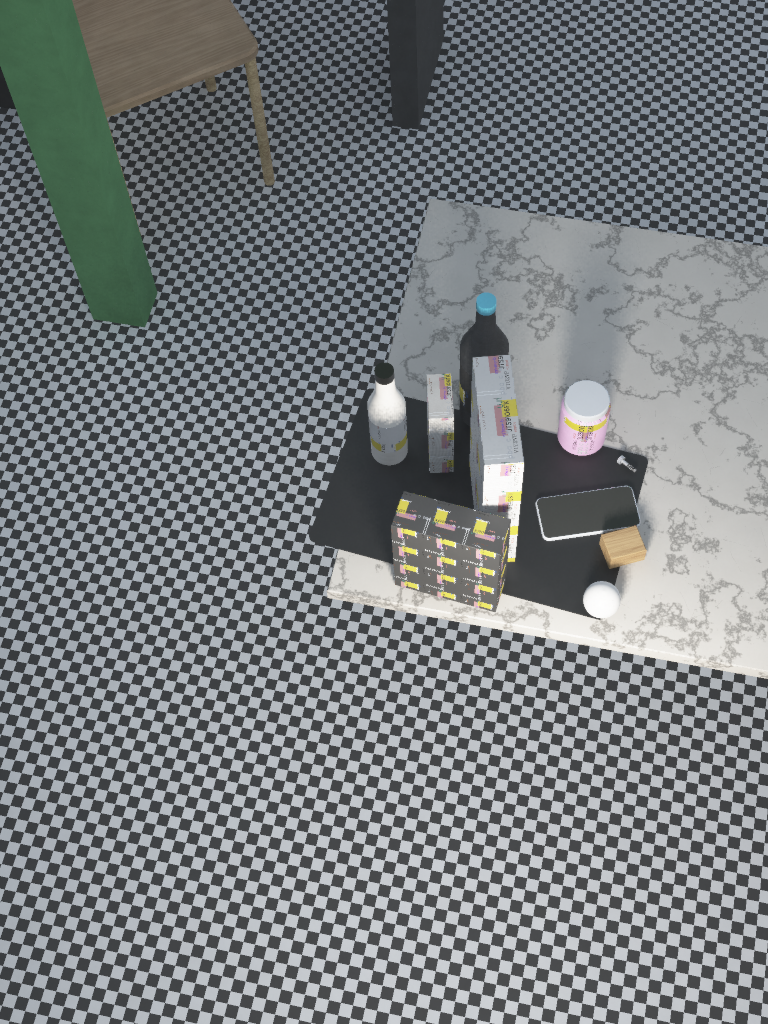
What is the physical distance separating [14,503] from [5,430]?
205 mm

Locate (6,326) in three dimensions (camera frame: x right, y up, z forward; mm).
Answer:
(-939, 462, 3533)

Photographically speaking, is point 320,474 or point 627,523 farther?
point 320,474

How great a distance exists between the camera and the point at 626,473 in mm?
2301

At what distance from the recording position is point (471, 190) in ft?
12.086

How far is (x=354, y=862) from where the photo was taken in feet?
9.381

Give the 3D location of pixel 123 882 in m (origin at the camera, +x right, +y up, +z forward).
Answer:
(-0.524, -0.746, 2.858)

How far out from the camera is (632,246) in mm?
2523

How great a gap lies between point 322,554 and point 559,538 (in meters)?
1.040

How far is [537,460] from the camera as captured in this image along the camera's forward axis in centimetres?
231.9

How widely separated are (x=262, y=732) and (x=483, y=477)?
1190mm

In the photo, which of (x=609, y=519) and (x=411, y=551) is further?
(x=609, y=519)

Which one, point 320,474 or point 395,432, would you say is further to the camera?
point 320,474

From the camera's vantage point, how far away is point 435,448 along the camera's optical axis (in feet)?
7.370

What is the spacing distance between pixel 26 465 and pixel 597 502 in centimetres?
159.6

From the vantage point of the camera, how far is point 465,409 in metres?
2.321

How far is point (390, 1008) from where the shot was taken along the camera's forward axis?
272.2cm
